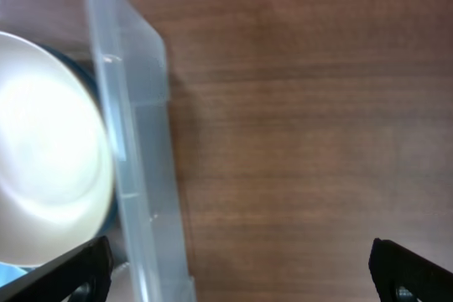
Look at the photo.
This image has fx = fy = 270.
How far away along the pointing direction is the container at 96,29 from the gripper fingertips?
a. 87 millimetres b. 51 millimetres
a.
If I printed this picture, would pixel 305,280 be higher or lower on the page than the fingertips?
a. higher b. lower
b.
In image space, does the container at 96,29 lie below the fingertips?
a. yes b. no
b.
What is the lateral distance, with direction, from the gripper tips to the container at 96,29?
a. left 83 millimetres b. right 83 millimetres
a.
